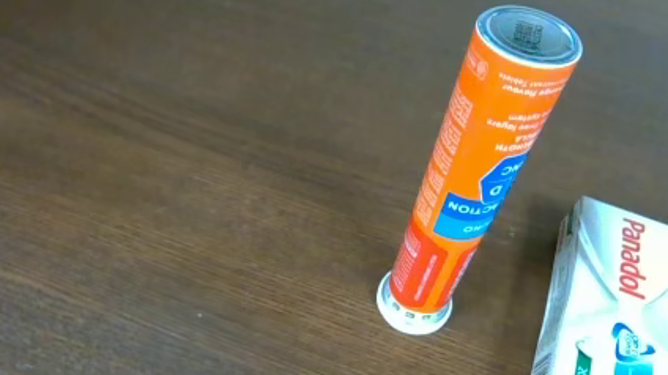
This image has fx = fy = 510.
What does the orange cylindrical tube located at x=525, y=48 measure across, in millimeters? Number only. 27
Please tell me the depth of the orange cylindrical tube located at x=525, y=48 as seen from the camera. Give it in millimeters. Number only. 130
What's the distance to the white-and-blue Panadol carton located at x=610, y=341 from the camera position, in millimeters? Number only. 207
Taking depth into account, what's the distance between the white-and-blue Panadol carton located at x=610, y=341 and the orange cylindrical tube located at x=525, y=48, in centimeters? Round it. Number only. 13
